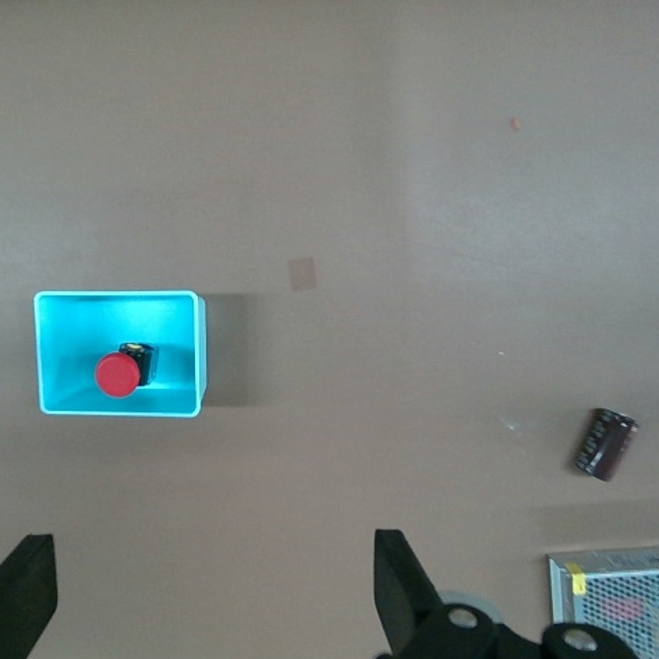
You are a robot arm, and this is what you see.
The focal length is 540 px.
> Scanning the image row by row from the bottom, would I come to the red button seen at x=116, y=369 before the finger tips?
No.
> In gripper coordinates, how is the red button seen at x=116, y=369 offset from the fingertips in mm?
Left: 105 millimeters, up: 12 millimeters, forward: 294 millimeters.
